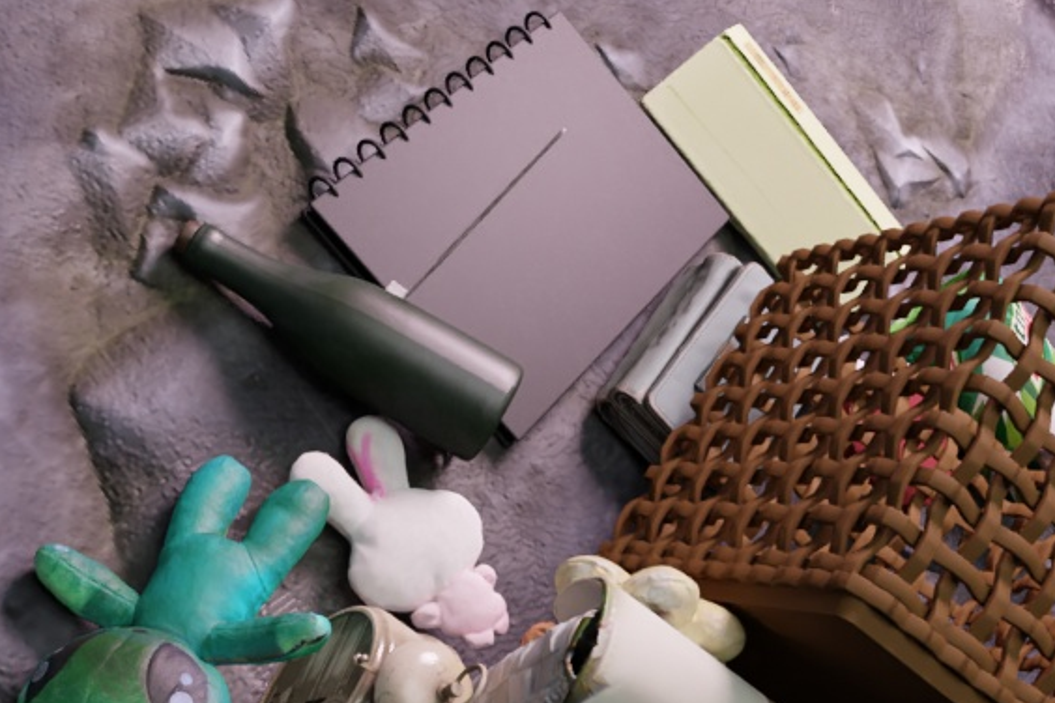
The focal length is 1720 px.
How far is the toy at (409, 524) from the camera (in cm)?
81.6
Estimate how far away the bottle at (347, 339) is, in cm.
82.7
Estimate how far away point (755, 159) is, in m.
1.040
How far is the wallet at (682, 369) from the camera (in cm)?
97.0
